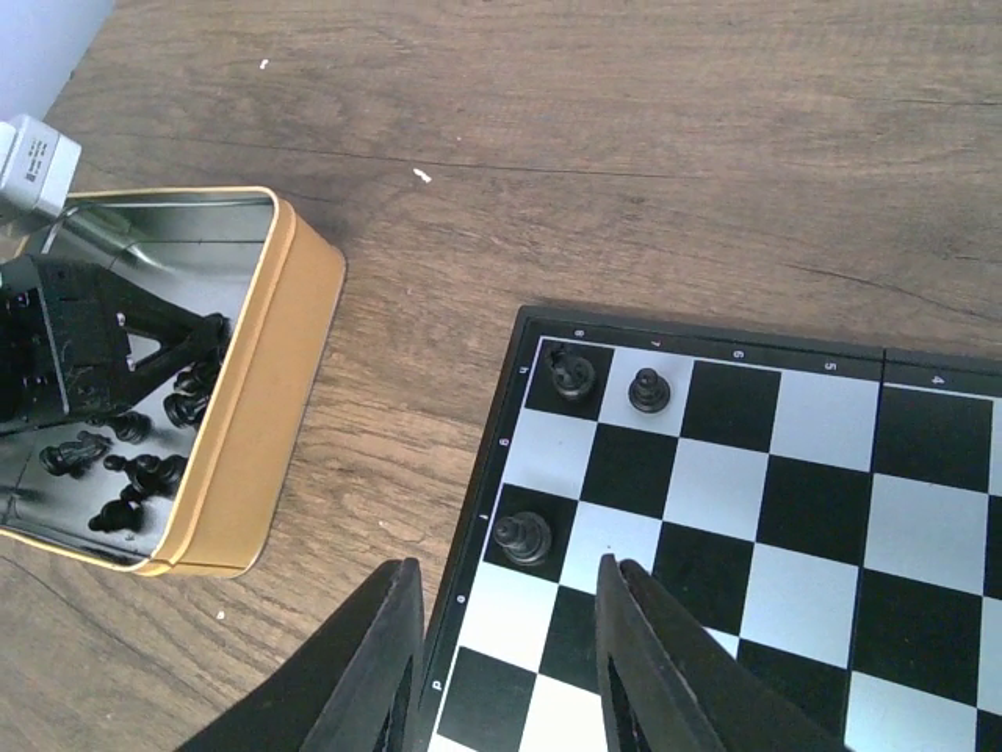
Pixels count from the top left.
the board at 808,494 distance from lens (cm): 20.7
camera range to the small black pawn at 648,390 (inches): 8.8
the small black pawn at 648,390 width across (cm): 1.6
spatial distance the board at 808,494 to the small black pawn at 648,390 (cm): 6.4
